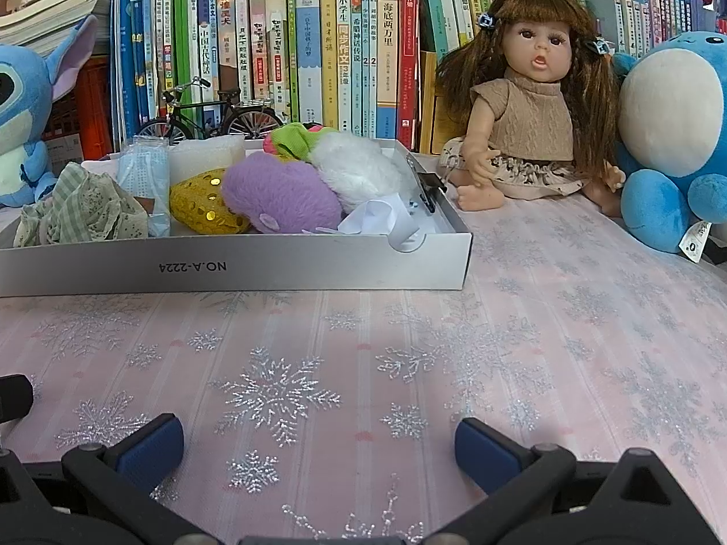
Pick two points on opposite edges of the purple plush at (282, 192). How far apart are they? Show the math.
Real span ≈ 7.0 cm
Endpoints: (221, 192), (334, 192)
Span in pixels = 334 − 221 = 113 px
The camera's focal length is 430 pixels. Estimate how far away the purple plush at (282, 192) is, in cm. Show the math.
Distance from the camera = focal length × real span ÷ span in pixels = 430 × 7.0 ÷ 113 = 26.6 cm
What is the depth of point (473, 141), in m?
0.347
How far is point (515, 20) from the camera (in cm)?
28.9
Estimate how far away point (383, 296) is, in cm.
22.6
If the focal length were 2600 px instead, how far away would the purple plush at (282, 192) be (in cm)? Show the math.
Distance from the camera = focal length × real span ÷ span in pixels = 2600 × 7.0 ÷ 113 = 161.1 cm
